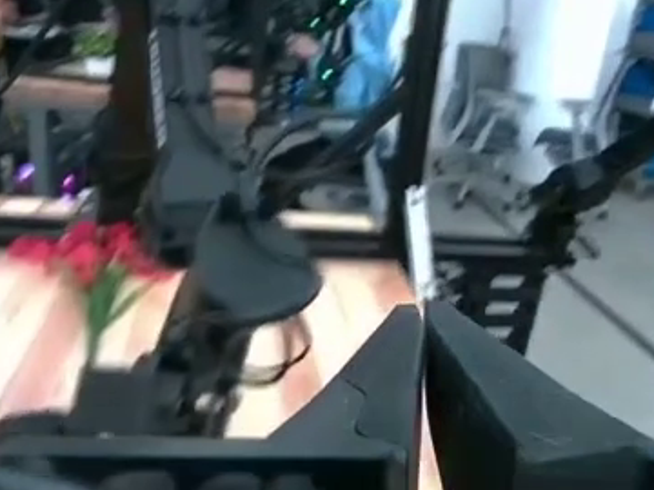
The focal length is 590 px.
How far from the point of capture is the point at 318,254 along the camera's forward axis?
31.43 inches

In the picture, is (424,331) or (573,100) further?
(573,100)

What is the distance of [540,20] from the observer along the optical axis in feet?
13.633

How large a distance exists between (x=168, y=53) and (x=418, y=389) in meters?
0.414

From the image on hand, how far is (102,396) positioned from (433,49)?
0.565 m

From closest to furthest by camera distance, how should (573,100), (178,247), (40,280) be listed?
(178,247)
(40,280)
(573,100)

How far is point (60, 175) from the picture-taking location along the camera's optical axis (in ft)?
6.710

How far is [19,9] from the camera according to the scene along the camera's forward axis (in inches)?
143.67

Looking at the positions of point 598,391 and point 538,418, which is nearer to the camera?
point 538,418

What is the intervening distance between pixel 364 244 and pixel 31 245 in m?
0.409

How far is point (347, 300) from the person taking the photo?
2.271 ft

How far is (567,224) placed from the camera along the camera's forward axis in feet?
2.732

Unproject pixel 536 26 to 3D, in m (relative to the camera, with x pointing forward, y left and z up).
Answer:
(4.174, -1.549, 1.616)

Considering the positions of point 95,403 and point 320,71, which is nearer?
point 95,403

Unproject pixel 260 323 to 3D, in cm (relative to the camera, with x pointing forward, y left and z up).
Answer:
(30.8, 3.3, -4.0)

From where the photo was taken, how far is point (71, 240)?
69.8cm

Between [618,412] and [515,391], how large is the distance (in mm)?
2265

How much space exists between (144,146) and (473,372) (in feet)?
2.124

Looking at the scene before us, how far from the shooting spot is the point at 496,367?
76 millimetres

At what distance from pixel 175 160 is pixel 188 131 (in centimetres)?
2.6

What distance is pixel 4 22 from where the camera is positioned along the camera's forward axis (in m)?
3.644

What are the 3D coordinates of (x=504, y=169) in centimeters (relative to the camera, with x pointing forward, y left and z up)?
(408.0, -126.0, 53.6)

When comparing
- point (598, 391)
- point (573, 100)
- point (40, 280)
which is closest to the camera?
point (40, 280)
